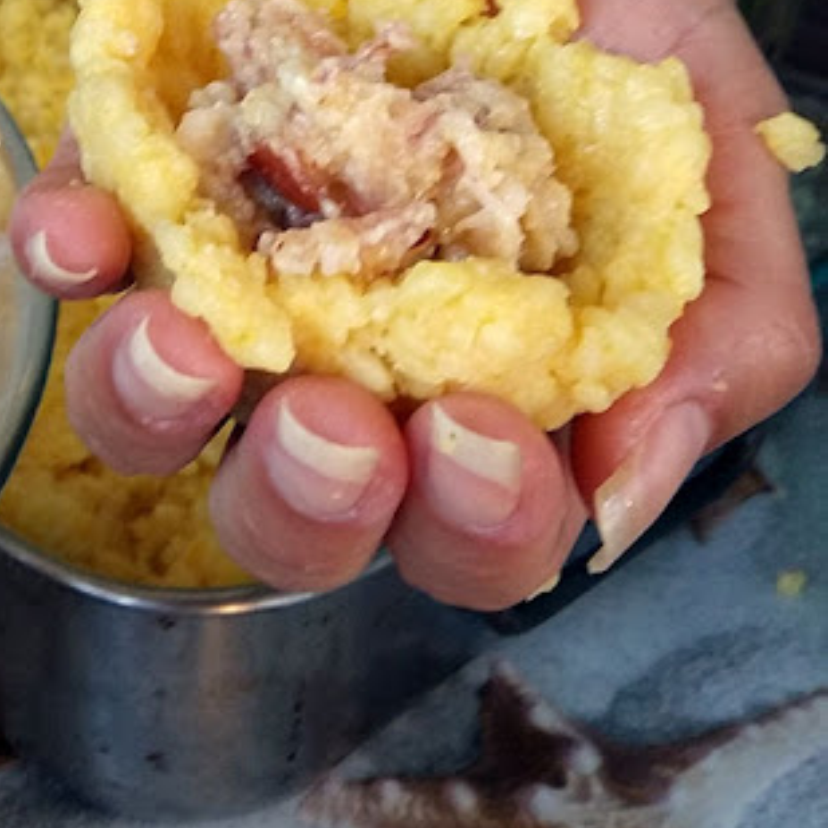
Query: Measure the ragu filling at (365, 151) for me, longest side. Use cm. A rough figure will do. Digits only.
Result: 6
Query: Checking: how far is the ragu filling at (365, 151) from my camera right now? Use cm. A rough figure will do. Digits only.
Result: 35
